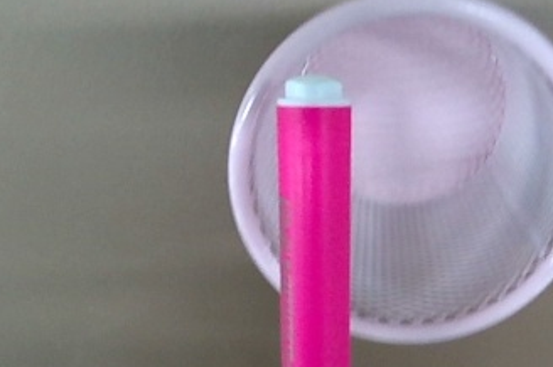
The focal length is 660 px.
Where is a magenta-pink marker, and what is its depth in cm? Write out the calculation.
Location: (314, 108)
Opposite edges: (280, 295), (349, 295)
Size in the image = 349 − 280 = 69 px
Actual size ≈ 1.4 cm
Distance = focal length × actual size / size in the image = 660 × 1.4 / 69 = 13.4 cm
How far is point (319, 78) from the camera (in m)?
0.131
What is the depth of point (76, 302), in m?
0.279
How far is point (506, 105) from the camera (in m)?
0.238
